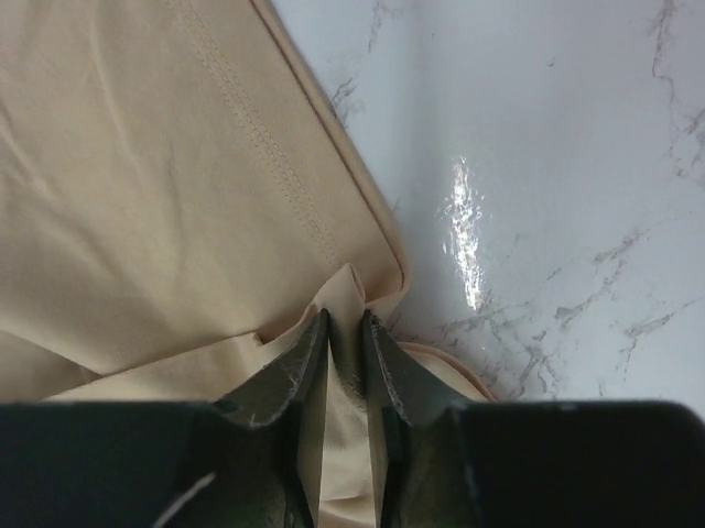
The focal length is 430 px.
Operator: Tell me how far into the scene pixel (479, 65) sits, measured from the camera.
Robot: ~13.6 cm
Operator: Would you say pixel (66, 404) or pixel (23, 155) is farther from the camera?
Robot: pixel (23, 155)
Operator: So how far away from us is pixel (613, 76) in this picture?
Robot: ~13.3 cm
